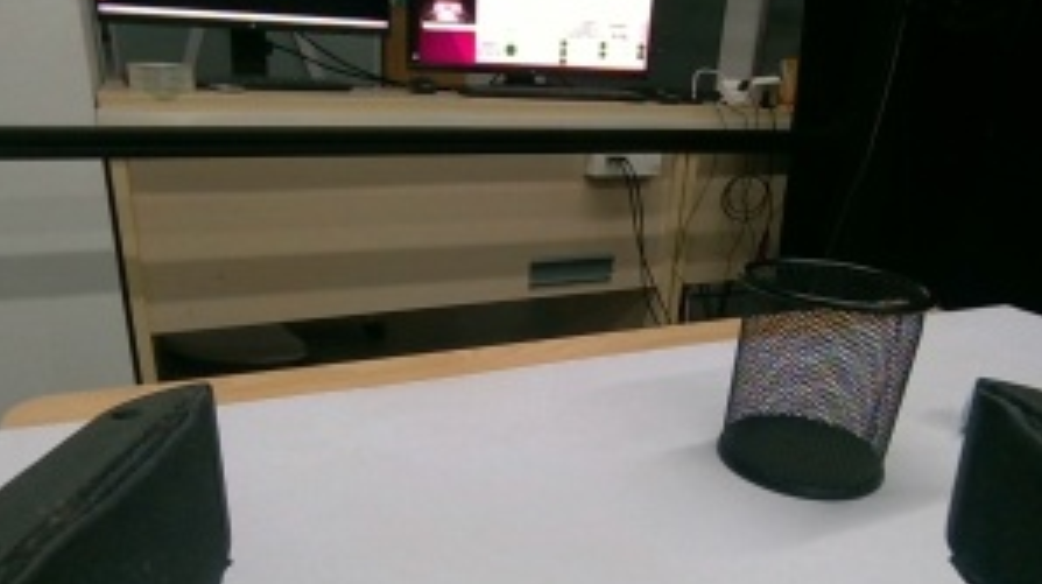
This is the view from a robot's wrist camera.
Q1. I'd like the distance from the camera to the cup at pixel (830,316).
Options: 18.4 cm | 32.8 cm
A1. 32.8 cm

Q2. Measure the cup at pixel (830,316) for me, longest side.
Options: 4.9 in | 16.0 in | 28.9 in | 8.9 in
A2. 4.9 in

